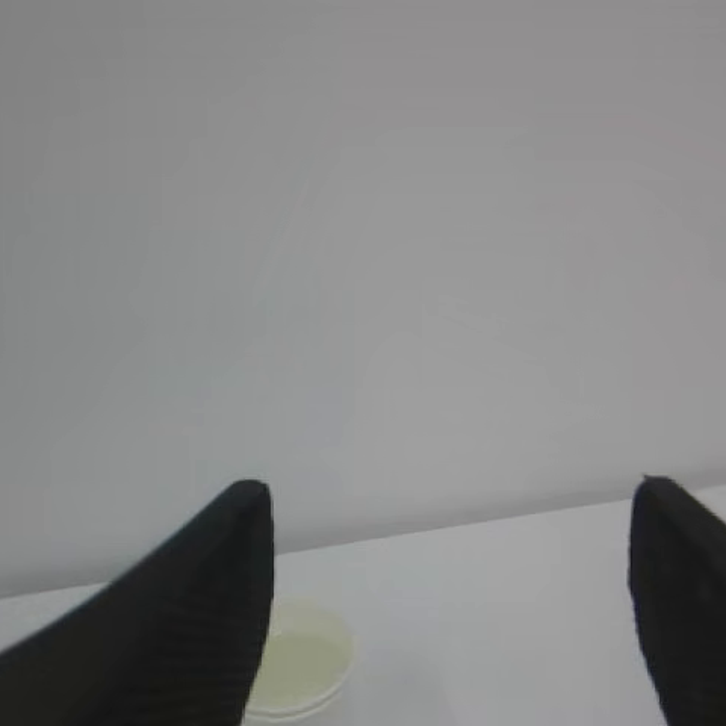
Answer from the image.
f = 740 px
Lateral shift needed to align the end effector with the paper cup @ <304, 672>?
Left: 7.2 centimeters.

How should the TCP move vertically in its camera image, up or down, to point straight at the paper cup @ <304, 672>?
Down.

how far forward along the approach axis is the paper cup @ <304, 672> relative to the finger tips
Around 19.4 centimeters.

